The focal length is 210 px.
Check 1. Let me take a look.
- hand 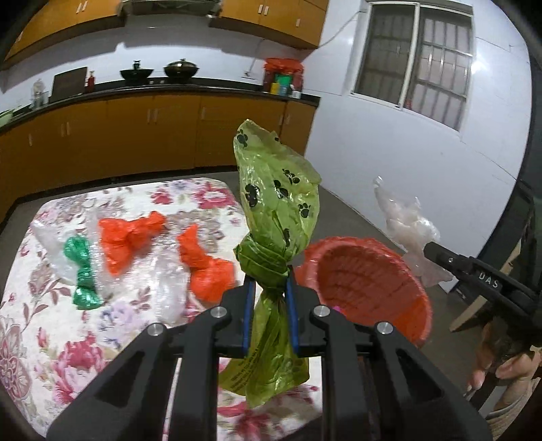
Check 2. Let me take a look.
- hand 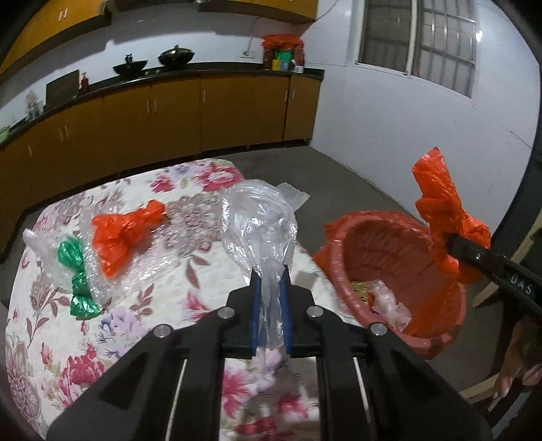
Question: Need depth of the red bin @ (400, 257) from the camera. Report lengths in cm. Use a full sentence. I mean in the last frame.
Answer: The estimated depth of the red bin @ (400, 257) from the camera is 39 cm.

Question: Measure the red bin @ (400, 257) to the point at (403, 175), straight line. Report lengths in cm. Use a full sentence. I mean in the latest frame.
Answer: The estimated distance from the point at (403, 175) to the red bin @ (400, 257) is 123 cm.

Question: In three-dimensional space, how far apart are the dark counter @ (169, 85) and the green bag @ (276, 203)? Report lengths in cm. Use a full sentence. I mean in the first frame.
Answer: The dark counter @ (169, 85) and the green bag @ (276, 203) sit about 167 cm from each other.

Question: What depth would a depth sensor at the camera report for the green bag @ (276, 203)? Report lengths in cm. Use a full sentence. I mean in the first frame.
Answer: The distance from the camera to the green bag @ (276, 203) is 11 cm.

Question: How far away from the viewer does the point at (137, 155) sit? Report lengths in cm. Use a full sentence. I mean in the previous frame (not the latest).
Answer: The z-distance from the camera to the point at (137, 155) is 133 cm.

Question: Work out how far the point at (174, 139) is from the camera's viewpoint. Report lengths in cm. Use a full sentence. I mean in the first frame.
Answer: Looking through the camera, the point at (174, 139) is about 143 cm away.

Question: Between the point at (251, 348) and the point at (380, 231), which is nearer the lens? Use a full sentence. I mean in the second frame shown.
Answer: Comparing the point at (380, 231) and the point at (251, 348), the smaller distance from the camera belongs to the point at (251, 348).

